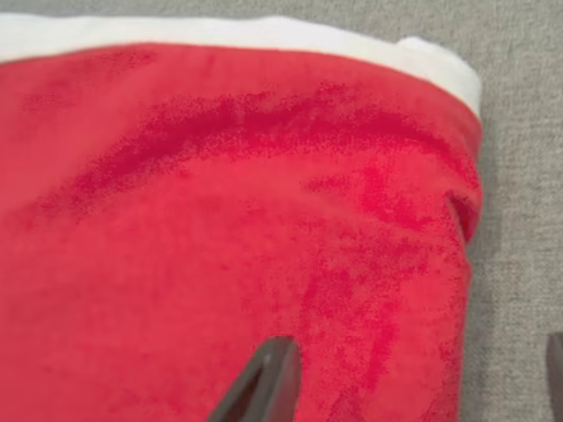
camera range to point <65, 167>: 159 mm
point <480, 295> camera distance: 138 mm
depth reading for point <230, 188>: 148 mm
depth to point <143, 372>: 142 mm
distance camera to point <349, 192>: 139 mm
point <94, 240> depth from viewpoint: 155 mm
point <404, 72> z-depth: 139 mm
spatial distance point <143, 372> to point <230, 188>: 45 mm
